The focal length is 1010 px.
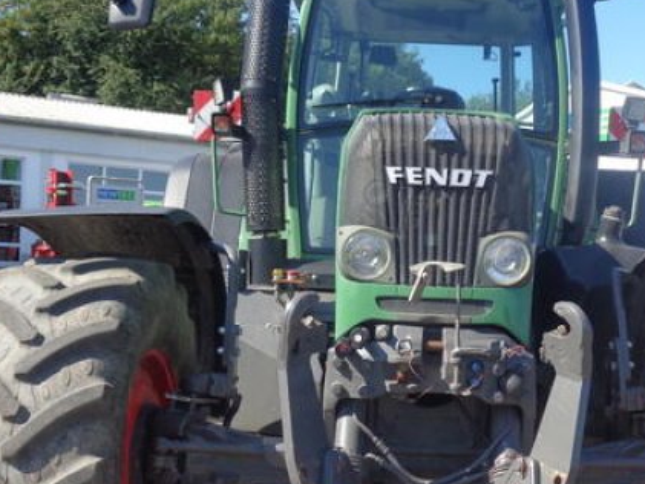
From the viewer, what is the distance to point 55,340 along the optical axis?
3121mm

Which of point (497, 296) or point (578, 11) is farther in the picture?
point (578, 11)

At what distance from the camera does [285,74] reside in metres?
4.72

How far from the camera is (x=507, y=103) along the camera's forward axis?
477 centimetres

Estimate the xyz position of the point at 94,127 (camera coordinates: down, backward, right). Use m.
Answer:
(-2.92, -27.08, -5.88)

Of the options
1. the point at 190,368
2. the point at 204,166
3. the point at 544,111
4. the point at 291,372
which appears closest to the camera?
the point at 291,372

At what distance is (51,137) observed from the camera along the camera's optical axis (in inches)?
1063

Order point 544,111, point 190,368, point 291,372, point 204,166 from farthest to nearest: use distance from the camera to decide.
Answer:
point 204,166
point 544,111
point 190,368
point 291,372

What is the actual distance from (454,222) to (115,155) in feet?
82.2

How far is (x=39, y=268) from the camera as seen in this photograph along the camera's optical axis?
11.5 feet

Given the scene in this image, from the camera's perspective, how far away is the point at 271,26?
4.39 m

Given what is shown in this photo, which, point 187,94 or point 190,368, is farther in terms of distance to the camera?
point 187,94

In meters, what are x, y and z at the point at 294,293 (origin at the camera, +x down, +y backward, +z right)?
(0.21, -4.18, -0.11)

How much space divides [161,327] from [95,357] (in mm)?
409

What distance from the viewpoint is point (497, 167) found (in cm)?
349

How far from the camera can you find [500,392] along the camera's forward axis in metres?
3.21

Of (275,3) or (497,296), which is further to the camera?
(275,3)

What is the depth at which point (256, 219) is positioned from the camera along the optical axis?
454cm

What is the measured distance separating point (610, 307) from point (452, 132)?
975 millimetres

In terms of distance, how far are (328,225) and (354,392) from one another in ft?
4.94

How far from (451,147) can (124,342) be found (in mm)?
1269

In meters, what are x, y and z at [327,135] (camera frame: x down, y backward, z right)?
(-0.48, -4.67, 0.02)

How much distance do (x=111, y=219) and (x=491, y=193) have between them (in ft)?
4.56
